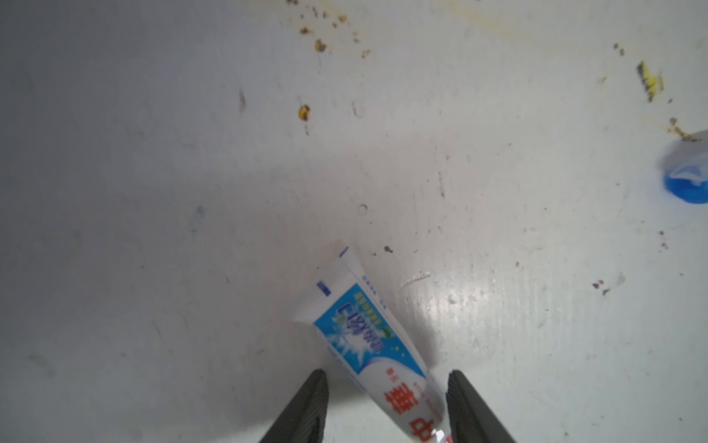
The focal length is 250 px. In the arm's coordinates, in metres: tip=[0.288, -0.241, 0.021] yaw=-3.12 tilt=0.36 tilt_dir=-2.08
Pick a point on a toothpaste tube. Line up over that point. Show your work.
Toothpaste tube: pixel (367, 340)
Spot straight below the gripper: (376, 378)
Offset right in the picture: about -0.005 m
Offset up in the picture: about 0.018 m
Picture right, in the arm's axes = (cos(yaw), sin(yaw)) = (cos(-3.12), sin(-3.12)) = (-1.000, -0.022)
Picture up, in the arm's axes = (-sin(yaw), cos(yaw)) = (0.022, -1.000)
Move = offset right * picture right + offset up * picture up = -0.005 * (-1.000, -0.022) + 0.018 * (0.022, -1.000) = (0.005, -0.018) m
New position = tip + move = (0.288, -0.241) + (0.005, -0.018) = (0.293, -0.259) m
Distance to move = sqrt(0.005^2 + (-0.018)^2) = 0.019 m
Already lined up (within 0.02 m)? 0.019 < 0.02, so yes
